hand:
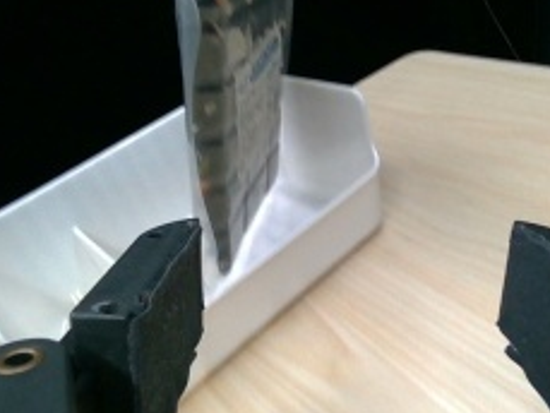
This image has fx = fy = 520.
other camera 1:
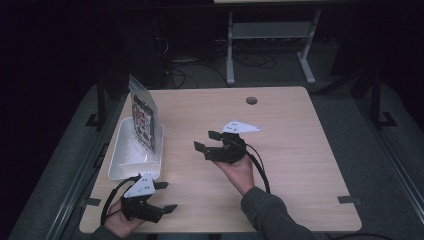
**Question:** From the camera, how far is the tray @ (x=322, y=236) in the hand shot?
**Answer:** 31.3 cm

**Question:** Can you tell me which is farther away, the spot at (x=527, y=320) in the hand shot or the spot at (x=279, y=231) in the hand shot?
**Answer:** the spot at (x=279, y=231) in the hand shot

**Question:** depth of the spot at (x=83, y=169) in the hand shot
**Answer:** 35.3 cm

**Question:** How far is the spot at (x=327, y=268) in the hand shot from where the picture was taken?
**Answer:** 32.7 cm

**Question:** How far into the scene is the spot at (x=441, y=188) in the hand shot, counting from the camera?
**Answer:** 36.9 cm

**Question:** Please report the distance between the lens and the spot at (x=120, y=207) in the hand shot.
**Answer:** 36.9 cm

